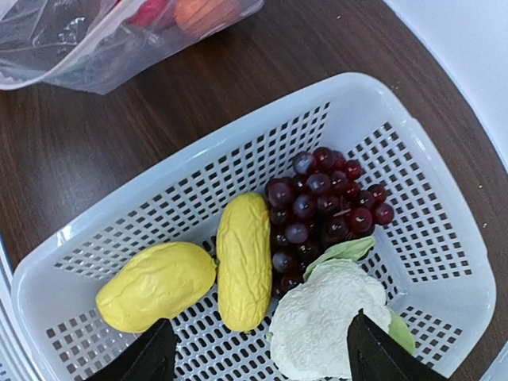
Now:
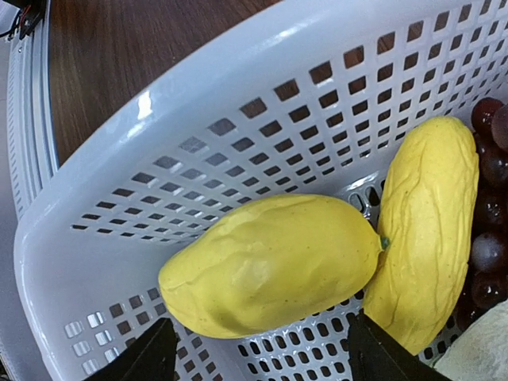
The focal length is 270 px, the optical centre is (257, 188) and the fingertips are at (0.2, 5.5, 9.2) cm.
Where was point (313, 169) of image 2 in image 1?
[176, 228]
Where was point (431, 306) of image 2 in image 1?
[248, 291]
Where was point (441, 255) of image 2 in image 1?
[246, 264]
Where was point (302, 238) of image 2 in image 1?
[172, 262]
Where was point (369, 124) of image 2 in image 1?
[201, 203]
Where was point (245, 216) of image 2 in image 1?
[143, 255]
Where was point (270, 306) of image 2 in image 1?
[161, 297]
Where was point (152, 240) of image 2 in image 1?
[91, 276]
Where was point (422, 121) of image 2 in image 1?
[234, 197]
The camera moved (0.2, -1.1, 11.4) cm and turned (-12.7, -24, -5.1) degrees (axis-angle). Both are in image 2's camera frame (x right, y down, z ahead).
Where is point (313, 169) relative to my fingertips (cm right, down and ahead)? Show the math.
In image 1: (176, 228)
Lens distortion: too large to triangulate
Depth ≈ 12.0 cm
Right of the camera = (x − centre x) × depth ÷ focal length = (313 − 257) × 12.0 ÷ 270 = 2.5 cm
Down from the camera = (y − centre y) × depth ÷ focal length = (169 − 188) × 12.0 ÷ 270 = -0.8 cm
Offset = (right, down, depth) − fingertips = (2.5, -0.8, 12.0) − (0.2, 5.5, 9.2) = (2.3, -6.3, 2.8) cm
Between the fingers? no
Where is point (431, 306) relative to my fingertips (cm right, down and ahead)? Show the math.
In image 1: (248, 291)
Lens distortion: too large to triangulate
Depth ≈ 8.8 cm
Right of the camera ≈ 7.2 cm
Down from the camera ≈ 4.9 cm
Offset = (right, down, depth) − fingertips = (7.2, 4.9, 8.8) − (0.2, 5.5, 9.2) = (7.0, -0.6, -0.4) cm
Between the fingers? no
